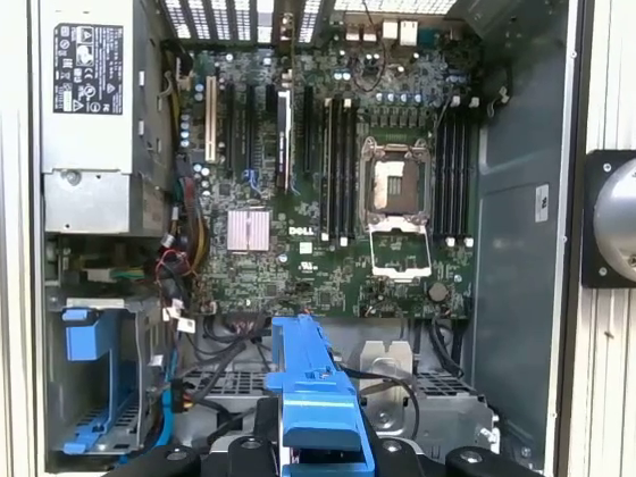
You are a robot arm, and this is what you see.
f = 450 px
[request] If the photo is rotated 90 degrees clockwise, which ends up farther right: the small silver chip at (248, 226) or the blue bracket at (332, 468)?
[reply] The small silver chip.
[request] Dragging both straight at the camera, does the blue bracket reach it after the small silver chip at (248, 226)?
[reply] No.
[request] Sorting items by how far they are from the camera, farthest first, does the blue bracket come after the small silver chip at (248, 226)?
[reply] Yes.
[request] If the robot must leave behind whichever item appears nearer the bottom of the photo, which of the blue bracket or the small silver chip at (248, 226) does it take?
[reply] The small silver chip.
